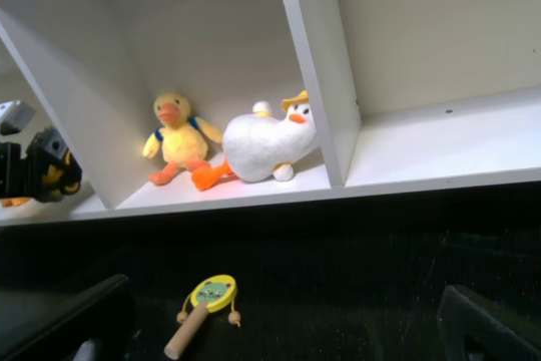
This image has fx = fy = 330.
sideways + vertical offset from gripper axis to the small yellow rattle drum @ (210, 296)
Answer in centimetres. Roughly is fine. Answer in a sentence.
The sideways and vertical offset from the gripper's axis to the small yellow rattle drum @ (210, 296) is 9 cm left and 19 cm down.
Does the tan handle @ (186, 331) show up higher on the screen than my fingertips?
Nope.
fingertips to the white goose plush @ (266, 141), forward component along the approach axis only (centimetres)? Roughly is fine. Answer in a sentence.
Projected onto the approach axis, the distance from the fingertips to the white goose plush @ (266, 141) comes to 25 cm.
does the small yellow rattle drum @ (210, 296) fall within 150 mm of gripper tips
nope
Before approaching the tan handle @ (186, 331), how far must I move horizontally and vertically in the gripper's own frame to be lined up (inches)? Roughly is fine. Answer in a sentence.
To center the tan handle @ (186, 331) on the tool axis, the gripper moves 4 in left and 8 in down.
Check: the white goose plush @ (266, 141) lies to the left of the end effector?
yep
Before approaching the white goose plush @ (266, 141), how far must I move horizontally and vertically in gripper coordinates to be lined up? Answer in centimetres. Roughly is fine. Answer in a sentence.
In the gripper's own frame, pointing the fingers straight at the white goose plush @ (266, 141) calls for a shift of 3 cm left and 5 cm down.
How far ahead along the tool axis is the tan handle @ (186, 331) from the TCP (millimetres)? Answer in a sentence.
Only counting the approach direction, the tan handle @ (186, 331) is forward of the fingertip plane by 128 mm.
